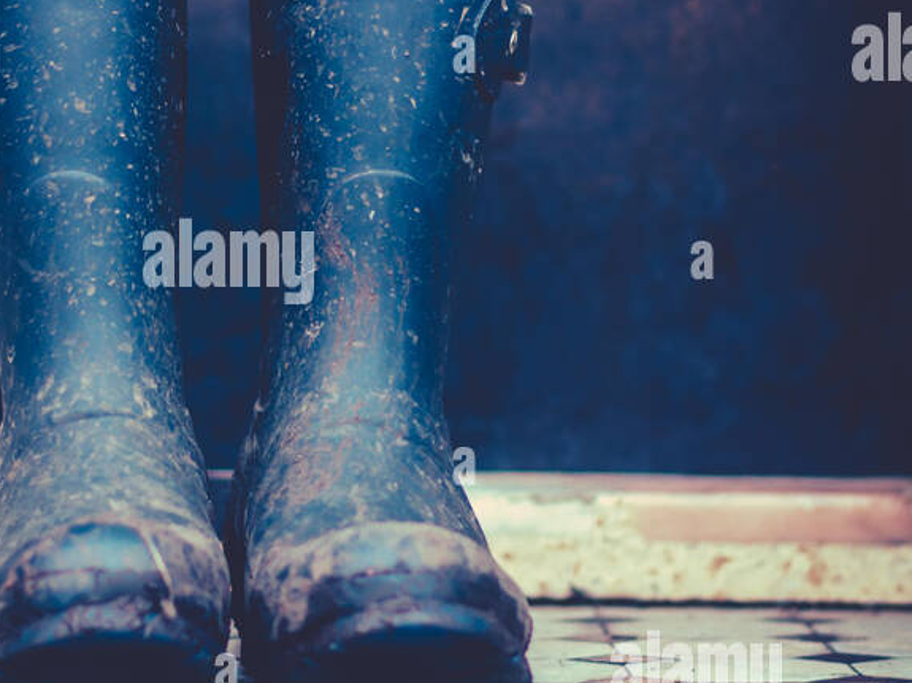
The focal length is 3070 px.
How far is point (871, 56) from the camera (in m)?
1.388
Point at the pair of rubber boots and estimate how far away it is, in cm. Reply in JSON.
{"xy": [329, 267], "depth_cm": 117.8}
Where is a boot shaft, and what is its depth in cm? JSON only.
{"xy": [67, 121], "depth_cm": 117.6}
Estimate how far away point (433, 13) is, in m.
1.185
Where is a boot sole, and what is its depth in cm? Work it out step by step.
Pixel: (394, 667)
Edge pixels: (252, 679), (527, 658)
Size in the image = √((527 − 252)² + (679 − 658)²) = 276 px
Actual size ≈ 9.5 cm
Distance = focal length × actual size ÷ size in the image = 3070 × 9.5 ÷ 276 = 105.7 cm
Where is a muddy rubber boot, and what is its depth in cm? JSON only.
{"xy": [381, 295], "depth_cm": 117.1}
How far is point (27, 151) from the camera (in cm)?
117.9
